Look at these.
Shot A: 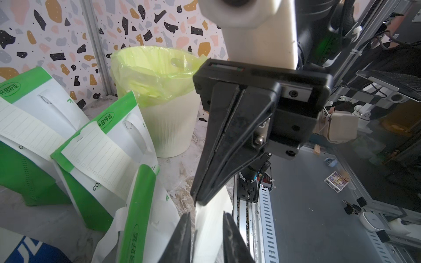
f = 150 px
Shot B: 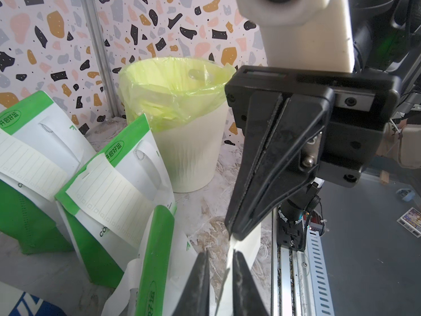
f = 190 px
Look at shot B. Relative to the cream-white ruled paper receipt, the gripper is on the right.
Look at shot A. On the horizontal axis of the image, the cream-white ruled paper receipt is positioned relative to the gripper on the left.
